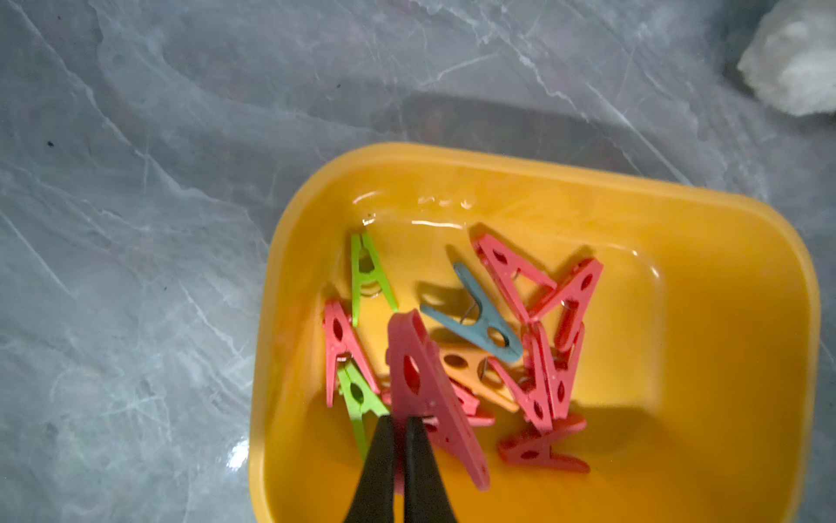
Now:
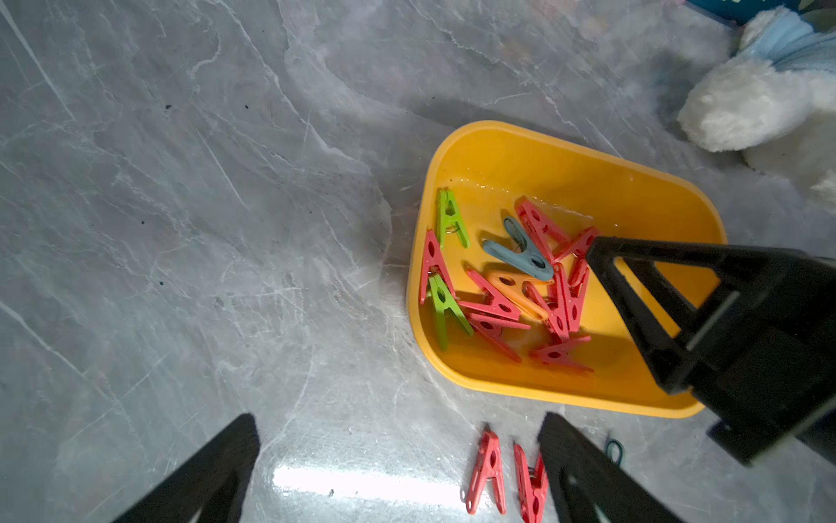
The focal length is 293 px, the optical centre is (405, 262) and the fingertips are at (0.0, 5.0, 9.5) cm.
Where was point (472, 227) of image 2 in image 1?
[405, 278]
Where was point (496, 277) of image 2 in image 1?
[441, 356]
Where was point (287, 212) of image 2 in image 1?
[131, 293]
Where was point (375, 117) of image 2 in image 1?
[248, 130]
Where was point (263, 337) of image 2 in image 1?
[119, 467]
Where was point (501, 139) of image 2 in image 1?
[414, 168]
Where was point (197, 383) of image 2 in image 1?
out of view
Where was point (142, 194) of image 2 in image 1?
out of view
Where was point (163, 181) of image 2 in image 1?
out of view
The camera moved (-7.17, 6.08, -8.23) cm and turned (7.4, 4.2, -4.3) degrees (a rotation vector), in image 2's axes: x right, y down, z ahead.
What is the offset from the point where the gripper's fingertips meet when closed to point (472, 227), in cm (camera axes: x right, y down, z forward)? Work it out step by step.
Same point in image 1: (405, 278)
Lens distortion: small
Without the rotation = (405, 278) rotated by (-7.4, -4.2, 4.3) degrees = (381, 316)
Parallax in x = 381 - 472 = -91 px
Pixels from centre = 381 - 405 = -24 px
Depth = (focal length × move right - pixels from centre × move ahead) / parallax = (293 × (-7.17) - (-24) × (-8.23)) / (-91) = (-2100.81 - 197.52) / (-91) = -2298.33 / (-91) = 25.3 cm
Right of the camera = (x - centre x) × depth / focal length = (472 - 405) × 25.3 / 293 = 5.8 cm
Down from the camera = (y - centre y) × depth / focal length = (227 - 262) × 25.3 / 293 = -3.0 cm
Offset = (right, down, depth) - fingertips = (5.8, -3.0, 25.3) - (0.0, 5.0, 9.5) = (5.8, -8.0, 15.8) cm
Is that point where the fingertips would close? no
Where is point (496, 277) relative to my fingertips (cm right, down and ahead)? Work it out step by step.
Same point in image 1: (441, 356)
Lens distortion: small
Without the rotation = (441, 356) rotated by (-7.4, -4.2, 4.3) degrees = (412, 401)
Parallax in y = 401 - 277 = 124 px
Pixels from centre = 401 - 262 = 139 px
Depth = (focal length × move down - pixels from centre × move ahead) / parallax = (293 × 6.08 - 139 × (-8.23)) / 124 = (1781.44 - (-1143.97)) / 124 = 2925.41 / 124 = 23.6 cm
Right of the camera = (x - centre x) × depth / focal length = (496 - 405) × 23.6 / 293 = 7.3 cm
Down from the camera = (y - centre y) × depth / focal length = (277 - 262) × 23.6 / 293 = 1.2 cm
Offset = (right, down, depth) - fingertips = (7.3, 1.2, 23.6) - (0.0, 5.0, 9.5) = (7.3, -3.8, 14.1) cm
Is that point where the fingertips would close? no
